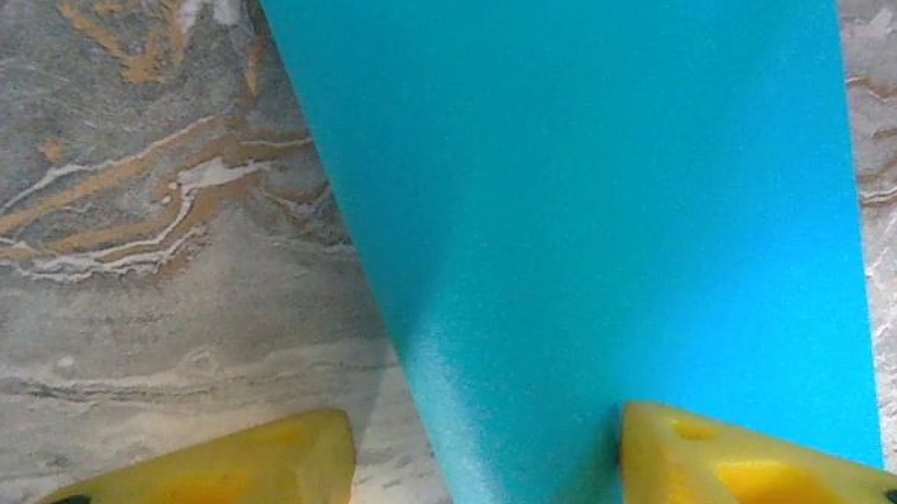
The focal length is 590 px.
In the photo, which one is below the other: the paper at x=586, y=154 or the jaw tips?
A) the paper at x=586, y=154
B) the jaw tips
B) the jaw tips
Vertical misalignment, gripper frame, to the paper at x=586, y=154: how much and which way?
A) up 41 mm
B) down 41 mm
A) up 41 mm
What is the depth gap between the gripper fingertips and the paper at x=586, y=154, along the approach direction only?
17 mm
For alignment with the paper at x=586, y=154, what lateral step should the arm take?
Right 16 mm
